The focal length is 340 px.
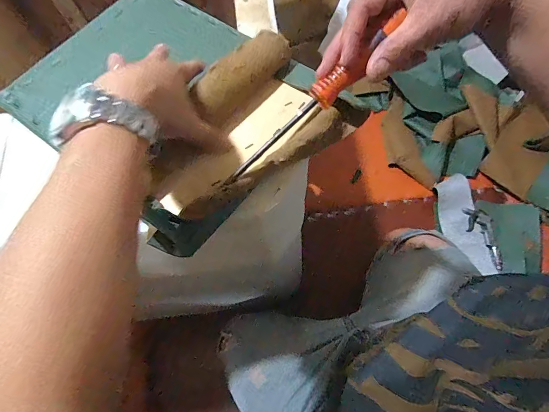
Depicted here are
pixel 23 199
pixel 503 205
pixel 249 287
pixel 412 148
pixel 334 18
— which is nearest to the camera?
pixel 23 199

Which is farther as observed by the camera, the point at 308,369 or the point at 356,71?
the point at 308,369

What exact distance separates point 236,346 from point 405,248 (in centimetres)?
41.1

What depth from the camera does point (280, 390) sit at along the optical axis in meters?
0.543

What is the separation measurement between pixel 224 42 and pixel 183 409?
0.807 m

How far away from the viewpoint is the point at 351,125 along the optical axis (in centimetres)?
41.3

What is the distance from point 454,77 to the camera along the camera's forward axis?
97.2 cm

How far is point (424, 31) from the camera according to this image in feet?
0.929

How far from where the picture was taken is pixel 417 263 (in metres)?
0.665

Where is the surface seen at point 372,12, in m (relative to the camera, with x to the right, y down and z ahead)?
(0.082, -0.161, 0.298)

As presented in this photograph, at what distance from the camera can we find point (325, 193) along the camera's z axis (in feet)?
3.145

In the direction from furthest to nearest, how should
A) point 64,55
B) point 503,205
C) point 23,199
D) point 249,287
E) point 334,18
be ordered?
1. point 334,18
2. point 503,205
3. point 249,287
4. point 64,55
5. point 23,199

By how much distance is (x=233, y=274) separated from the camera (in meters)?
0.774

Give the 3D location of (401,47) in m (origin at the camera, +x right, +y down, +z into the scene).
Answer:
(0.105, -0.130, 0.291)

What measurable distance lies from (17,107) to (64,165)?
0.285m

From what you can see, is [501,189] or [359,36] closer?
[359,36]

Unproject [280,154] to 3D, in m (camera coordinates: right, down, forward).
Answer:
(0.007, -0.052, 0.359)

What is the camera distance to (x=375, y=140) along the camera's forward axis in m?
1.023

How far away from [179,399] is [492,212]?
921mm

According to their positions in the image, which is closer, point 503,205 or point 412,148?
point 503,205

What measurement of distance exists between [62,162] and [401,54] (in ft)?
0.887

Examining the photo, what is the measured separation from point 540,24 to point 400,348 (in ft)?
1.069

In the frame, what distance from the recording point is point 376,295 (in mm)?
683
